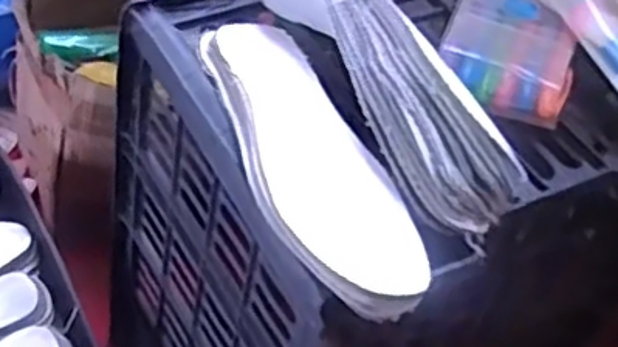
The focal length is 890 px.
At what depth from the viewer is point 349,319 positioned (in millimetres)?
533

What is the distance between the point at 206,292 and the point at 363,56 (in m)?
0.232

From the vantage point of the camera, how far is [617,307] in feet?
2.556

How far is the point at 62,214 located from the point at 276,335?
1.462 ft

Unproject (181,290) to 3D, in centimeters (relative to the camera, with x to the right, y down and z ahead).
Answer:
(-10.2, 9.4, 71.5)

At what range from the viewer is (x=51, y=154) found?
0.906 metres

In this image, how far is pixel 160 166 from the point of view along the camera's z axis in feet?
2.241

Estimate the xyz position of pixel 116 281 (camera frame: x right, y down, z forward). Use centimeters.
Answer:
(-18.2, 10.3, 83.2)

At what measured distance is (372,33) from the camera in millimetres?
552

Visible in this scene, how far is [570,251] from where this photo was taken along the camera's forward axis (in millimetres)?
656

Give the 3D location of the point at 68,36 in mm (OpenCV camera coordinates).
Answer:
(-271, -155, 976)

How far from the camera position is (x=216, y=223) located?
23.99 inches

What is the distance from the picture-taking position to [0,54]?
41.05 inches

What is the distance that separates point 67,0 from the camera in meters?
0.989
